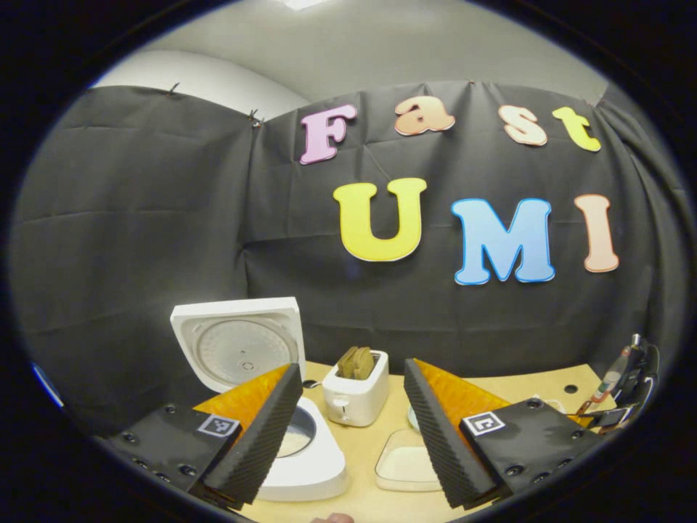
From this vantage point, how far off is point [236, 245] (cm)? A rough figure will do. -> 105 cm
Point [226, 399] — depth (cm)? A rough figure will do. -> 9 cm
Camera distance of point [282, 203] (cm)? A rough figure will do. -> 101 cm
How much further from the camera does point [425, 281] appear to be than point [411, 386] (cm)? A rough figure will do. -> 66 cm
